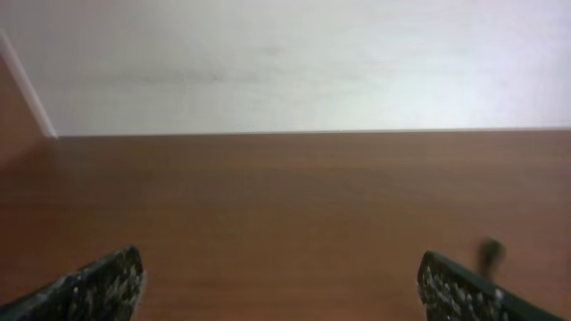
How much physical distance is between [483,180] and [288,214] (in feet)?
1.027

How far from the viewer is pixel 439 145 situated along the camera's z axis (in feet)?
1.832

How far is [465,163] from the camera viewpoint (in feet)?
1.623

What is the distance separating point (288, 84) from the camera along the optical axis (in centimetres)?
59.0

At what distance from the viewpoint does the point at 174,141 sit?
61.3 centimetres

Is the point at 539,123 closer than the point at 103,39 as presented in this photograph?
No

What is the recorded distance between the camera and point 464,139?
0.579 m

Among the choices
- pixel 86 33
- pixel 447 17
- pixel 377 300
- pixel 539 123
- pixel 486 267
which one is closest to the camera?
pixel 377 300

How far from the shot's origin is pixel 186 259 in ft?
1.079

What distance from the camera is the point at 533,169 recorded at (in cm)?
47.1

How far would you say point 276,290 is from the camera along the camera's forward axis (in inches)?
11.42

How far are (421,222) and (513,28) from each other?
1.420 ft

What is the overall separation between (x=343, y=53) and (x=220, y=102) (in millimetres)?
270

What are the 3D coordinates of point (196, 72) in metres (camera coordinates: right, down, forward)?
(-0.182, -0.180, 0.585)

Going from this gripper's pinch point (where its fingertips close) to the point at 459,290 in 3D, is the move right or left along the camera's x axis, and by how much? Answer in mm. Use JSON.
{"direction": "right", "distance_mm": 47}

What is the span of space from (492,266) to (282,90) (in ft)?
1.481

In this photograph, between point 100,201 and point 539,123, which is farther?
point 539,123

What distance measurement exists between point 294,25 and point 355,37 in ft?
0.380

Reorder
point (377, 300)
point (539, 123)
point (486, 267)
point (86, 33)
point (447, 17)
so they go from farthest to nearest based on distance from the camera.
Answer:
1. point (539, 123)
2. point (86, 33)
3. point (447, 17)
4. point (486, 267)
5. point (377, 300)

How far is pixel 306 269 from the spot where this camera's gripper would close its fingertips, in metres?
0.232

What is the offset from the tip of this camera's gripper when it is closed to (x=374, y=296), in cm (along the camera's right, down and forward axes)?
(8.6, 9.7, 18.4)

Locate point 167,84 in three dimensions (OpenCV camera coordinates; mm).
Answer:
(-248, -160, 599)

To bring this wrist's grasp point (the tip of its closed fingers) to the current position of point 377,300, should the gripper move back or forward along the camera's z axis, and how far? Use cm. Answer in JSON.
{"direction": "forward", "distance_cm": 18.0}

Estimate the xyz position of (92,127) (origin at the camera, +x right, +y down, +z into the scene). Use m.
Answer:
(-0.442, -0.078, 0.653)

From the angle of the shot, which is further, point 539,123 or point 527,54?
point 539,123

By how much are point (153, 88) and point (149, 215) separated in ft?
1.049

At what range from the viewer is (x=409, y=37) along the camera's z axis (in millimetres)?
538
